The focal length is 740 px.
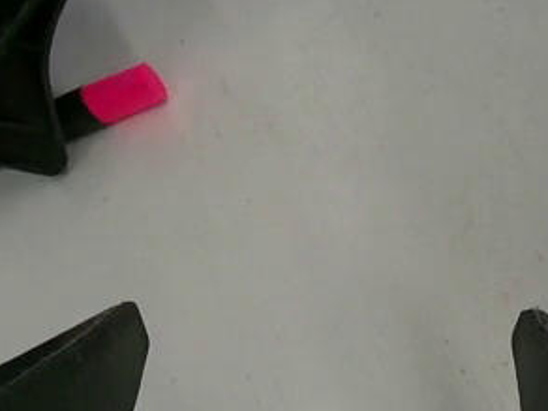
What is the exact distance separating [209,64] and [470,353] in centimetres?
18.9

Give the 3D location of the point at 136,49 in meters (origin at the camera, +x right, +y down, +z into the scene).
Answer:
(-0.069, -0.079, 0.388)

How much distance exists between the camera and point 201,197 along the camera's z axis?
349 millimetres

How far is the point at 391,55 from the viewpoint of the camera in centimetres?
34.7

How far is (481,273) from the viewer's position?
300mm

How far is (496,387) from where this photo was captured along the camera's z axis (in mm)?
282

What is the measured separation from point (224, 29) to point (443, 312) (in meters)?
0.181

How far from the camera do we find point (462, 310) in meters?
0.297

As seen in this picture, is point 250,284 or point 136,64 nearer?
point 250,284

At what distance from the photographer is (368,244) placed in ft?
1.043

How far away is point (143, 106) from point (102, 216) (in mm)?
57

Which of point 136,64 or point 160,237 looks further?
point 136,64

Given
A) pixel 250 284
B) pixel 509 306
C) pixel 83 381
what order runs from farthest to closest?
1. pixel 250 284
2. pixel 509 306
3. pixel 83 381

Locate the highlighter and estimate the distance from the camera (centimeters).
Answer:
(124, 96), 36.4 centimeters

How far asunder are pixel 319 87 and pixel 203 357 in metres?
0.136

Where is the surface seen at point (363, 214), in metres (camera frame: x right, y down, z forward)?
(0.040, 0.004, 0.324)

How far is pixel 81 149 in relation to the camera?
37.6 cm

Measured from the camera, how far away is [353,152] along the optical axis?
335 mm
